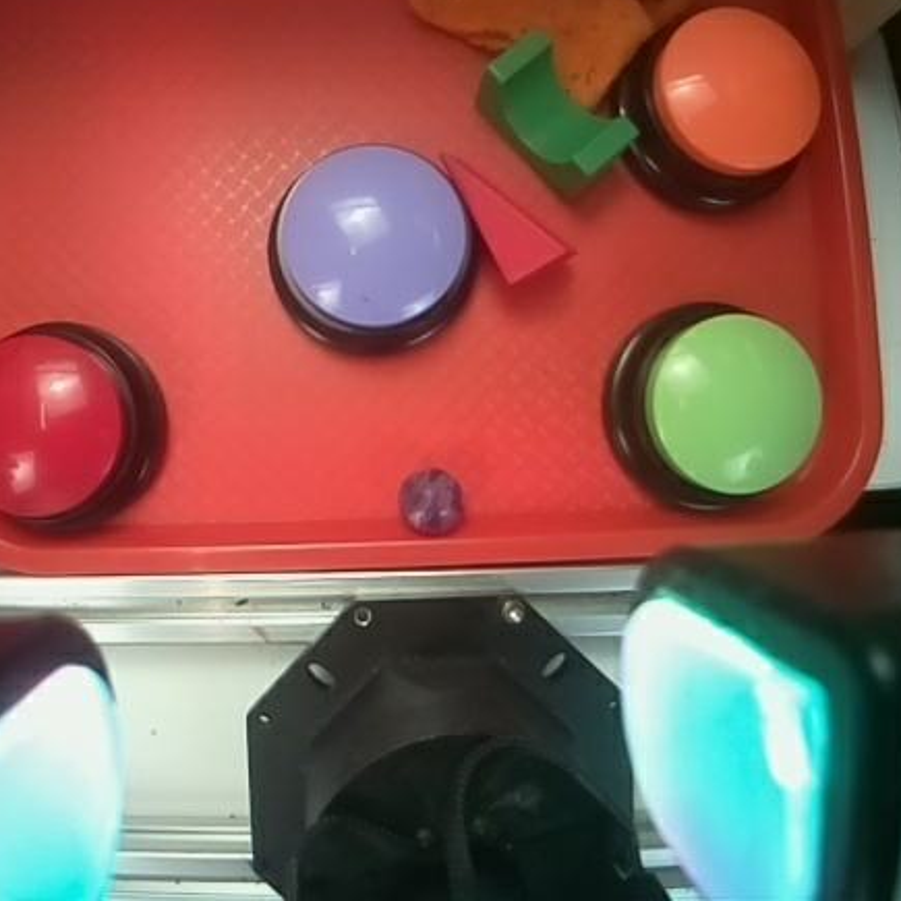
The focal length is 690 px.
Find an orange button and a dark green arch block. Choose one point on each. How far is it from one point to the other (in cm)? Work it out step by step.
Orange button: at (736, 90), depth ≈ 26.5 cm
Dark green arch block: at (549, 114), depth ≈ 28.9 cm
Offset across the image ≈ 7.1 cm
Depth offset = 28.9 - 26.5 = 2.4 cm
Total distance = √(offset across the image² + depth offset²) = √(7.1² + 2.4²) = 7.5 cm
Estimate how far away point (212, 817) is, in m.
0.287
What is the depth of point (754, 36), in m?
0.266
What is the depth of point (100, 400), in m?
0.267
